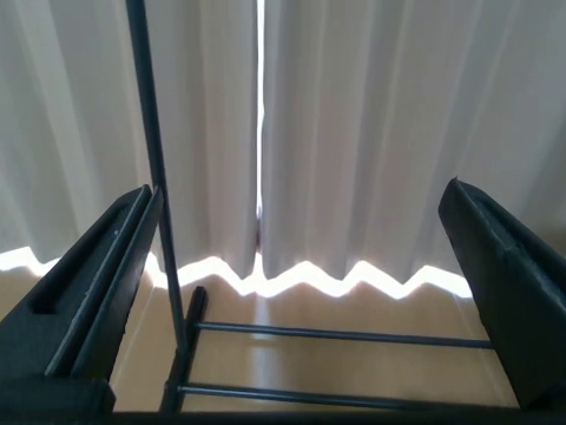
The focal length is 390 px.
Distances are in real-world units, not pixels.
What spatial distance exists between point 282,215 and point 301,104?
27.8 centimetres

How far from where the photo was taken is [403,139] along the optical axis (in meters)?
0.845

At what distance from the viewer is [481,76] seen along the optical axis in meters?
0.760

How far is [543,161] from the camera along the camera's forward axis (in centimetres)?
82.8

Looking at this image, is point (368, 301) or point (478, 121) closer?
point (478, 121)

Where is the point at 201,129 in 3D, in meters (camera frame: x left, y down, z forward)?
(0.190, -0.192, 0.873)

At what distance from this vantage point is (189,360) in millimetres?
822

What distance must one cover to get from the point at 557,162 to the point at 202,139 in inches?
30.69

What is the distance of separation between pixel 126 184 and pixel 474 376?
3.029 ft

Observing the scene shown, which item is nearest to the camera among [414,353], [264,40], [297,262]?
[264,40]

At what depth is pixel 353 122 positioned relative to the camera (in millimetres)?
802

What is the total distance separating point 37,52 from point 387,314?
100.6 cm

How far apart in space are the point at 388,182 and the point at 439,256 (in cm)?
28.3

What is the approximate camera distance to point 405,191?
909 mm

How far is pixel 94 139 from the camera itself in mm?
868

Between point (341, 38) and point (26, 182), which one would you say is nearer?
point (341, 38)

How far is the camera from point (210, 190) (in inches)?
38.01

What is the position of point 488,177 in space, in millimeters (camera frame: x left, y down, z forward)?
(-465, -80, 881)

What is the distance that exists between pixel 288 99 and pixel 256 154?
14.0 centimetres

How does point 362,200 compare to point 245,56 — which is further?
point 362,200

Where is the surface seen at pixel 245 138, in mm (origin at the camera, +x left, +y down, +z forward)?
(83, -162, 836)

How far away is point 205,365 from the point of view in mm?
834

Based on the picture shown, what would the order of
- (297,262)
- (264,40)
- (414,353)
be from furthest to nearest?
(297,262), (414,353), (264,40)
